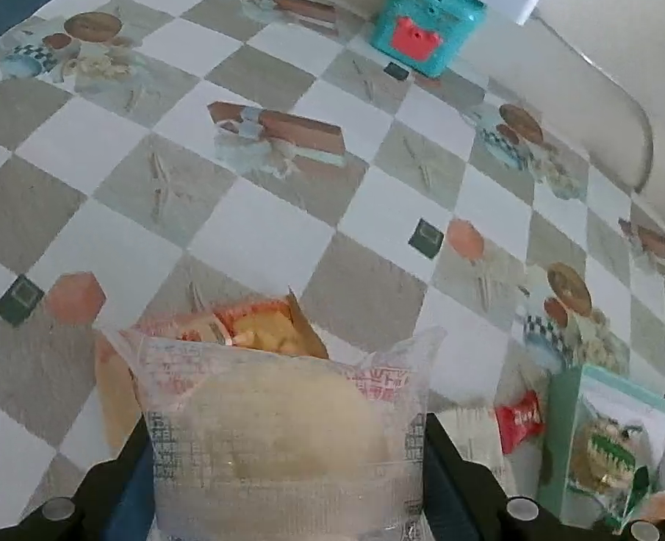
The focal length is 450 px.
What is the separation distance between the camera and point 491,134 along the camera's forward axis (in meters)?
0.377

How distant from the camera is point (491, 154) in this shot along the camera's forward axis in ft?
1.185

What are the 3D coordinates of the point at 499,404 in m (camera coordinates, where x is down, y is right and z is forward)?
(0.080, 0.105, 0.257)

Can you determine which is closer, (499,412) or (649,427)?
(499,412)

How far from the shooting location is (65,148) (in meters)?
0.237

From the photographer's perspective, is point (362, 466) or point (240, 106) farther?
point (240, 106)

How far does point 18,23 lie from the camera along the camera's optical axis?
0.271 meters

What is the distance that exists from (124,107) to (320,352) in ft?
0.678

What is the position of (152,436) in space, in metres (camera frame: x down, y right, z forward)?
(0.038, -0.041, 0.092)

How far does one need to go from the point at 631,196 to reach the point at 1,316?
0.568m

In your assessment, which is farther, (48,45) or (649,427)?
(649,427)

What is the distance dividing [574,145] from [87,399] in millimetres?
487

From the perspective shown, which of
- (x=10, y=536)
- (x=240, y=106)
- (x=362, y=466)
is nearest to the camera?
(x=10, y=536)

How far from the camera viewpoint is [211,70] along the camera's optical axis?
11.89 inches

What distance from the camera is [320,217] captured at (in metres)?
0.272

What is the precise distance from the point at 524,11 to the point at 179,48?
0.901ft

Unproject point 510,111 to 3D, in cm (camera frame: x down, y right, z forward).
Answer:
(-15.9, 17.9, 40.7)

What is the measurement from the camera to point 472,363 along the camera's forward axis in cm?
26.3

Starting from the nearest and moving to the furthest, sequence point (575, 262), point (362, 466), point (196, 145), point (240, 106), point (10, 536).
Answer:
point (10, 536)
point (362, 466)
point (196, 145)
point (240, 106)
point (575, 262)

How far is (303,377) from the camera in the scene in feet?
0.349

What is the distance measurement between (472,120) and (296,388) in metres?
0.344

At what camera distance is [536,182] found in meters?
0.368

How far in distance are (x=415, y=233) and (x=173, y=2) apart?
0.943ft
